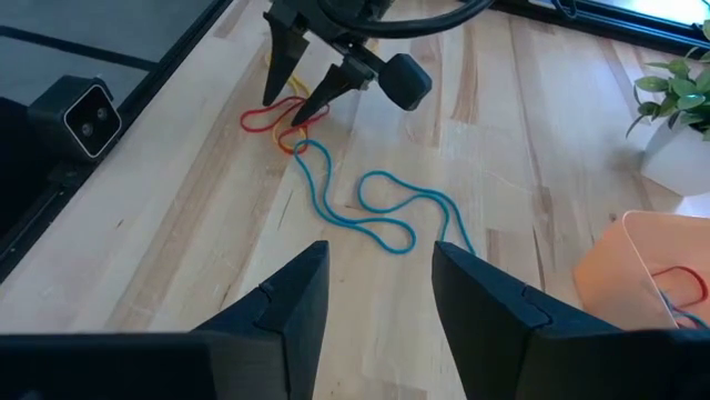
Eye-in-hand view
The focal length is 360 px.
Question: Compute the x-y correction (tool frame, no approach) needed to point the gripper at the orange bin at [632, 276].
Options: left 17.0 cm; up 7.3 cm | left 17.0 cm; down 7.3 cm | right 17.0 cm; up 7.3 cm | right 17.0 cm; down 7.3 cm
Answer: right 17.0 cm; down 7.3 cm

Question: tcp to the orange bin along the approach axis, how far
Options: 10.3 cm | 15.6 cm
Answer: 10.3 cm

